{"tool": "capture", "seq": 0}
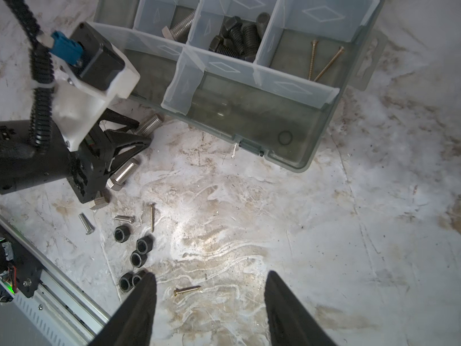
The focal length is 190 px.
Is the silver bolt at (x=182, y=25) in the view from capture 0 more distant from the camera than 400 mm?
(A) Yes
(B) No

B

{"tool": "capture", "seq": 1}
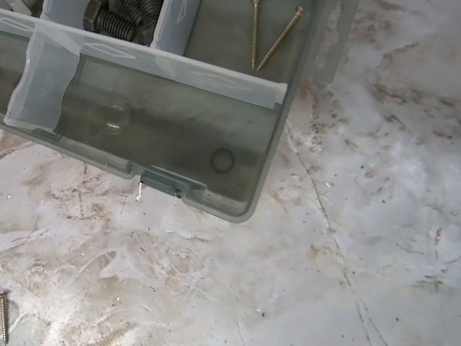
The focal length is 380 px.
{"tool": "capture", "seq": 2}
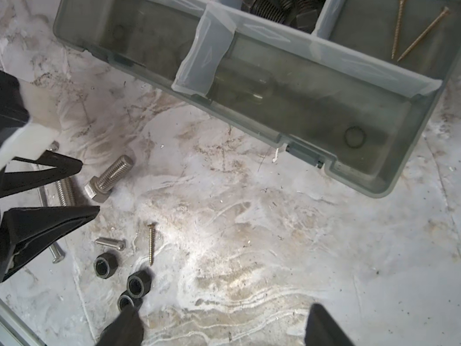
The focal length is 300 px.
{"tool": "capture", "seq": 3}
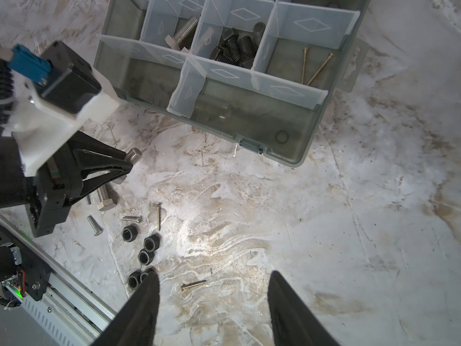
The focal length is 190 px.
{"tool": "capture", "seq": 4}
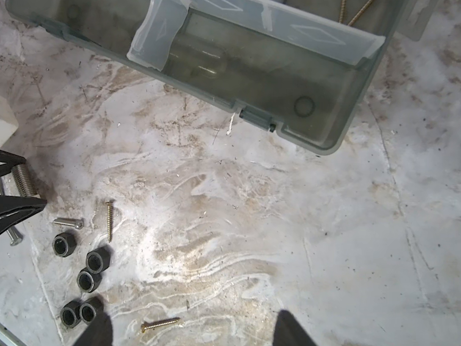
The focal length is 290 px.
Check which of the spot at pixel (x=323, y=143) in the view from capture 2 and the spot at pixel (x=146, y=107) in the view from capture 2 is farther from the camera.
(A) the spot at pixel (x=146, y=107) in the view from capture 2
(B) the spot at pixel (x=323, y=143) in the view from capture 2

A

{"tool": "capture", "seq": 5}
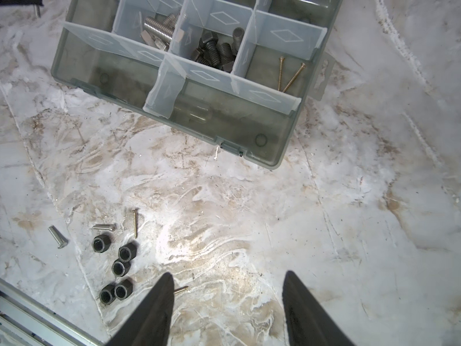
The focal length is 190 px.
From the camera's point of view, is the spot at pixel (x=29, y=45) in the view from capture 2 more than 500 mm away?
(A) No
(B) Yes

A

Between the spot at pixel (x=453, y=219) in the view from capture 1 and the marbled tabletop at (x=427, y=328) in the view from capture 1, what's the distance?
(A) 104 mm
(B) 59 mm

B

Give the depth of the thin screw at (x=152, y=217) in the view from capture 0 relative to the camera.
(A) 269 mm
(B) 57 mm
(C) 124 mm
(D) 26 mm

A

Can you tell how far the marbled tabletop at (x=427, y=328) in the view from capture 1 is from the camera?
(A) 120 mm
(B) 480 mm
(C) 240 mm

C

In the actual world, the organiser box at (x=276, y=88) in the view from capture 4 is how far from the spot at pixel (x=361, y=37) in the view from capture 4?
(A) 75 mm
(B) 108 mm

A

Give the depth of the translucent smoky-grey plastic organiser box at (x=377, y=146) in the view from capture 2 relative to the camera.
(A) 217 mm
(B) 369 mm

A

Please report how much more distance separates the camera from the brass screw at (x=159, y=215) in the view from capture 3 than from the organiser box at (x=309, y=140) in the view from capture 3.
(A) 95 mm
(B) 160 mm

A

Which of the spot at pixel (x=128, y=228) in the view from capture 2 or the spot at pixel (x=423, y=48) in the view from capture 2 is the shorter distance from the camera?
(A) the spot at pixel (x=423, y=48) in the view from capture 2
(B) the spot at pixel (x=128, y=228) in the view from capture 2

A

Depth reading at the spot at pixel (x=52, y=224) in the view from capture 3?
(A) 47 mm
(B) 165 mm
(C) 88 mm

B

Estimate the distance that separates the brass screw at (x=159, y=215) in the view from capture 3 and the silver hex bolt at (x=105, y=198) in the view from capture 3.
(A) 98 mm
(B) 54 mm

A

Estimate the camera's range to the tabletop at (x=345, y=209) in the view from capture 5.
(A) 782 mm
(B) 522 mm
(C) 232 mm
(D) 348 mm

C

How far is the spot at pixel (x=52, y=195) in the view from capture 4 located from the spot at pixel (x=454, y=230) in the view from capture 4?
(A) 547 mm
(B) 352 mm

B

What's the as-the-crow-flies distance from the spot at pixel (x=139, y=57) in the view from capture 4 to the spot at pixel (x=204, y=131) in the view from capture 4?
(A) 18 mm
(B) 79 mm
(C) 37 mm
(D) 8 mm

B

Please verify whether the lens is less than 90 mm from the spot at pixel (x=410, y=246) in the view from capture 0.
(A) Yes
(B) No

B

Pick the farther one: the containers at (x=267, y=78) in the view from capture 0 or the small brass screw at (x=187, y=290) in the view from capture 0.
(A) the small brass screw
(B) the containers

A

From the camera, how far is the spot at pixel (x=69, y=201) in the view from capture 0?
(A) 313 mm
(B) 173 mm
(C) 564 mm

A

